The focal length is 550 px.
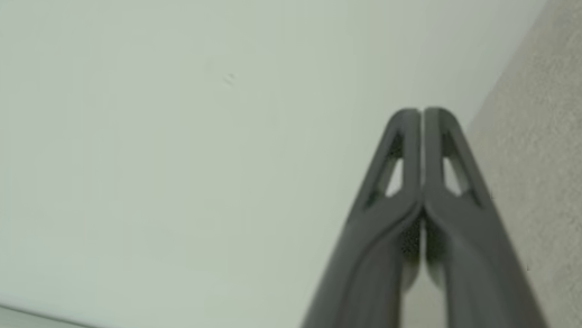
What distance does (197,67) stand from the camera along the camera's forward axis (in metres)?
0.740

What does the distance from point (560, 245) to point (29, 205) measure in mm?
885

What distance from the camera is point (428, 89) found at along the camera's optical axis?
68.7 centimetres

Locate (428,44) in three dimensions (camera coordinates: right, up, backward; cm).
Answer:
(16.6, 14.7, -64.7)

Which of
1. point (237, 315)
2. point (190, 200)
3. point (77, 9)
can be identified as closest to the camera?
point (77, 9)

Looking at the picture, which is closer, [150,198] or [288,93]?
[288,93]

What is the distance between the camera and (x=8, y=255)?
1065 mm

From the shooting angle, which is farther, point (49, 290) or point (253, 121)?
point (49, 290)

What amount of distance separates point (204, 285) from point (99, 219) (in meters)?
0.208

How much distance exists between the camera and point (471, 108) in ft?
2.259

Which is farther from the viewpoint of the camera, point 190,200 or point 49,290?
point 49,290

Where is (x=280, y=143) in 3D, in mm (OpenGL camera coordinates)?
(-13, 32, -795)

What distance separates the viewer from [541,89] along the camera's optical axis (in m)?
0.349

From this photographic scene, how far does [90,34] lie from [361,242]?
73.5 centimetres

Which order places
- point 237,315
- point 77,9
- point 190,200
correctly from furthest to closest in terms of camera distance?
point 237,315, point 190,200, point 77,9

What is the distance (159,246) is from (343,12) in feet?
1.749

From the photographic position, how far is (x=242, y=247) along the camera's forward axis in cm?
95.5

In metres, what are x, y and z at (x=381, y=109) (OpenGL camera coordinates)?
(0.118, 0.073, -0.722)

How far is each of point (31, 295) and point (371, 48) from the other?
31.93 inches

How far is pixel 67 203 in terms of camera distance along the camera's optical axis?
37.61 inches

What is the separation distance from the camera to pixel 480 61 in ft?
2.121

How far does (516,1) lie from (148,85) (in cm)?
48.8

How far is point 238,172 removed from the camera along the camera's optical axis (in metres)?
0.848
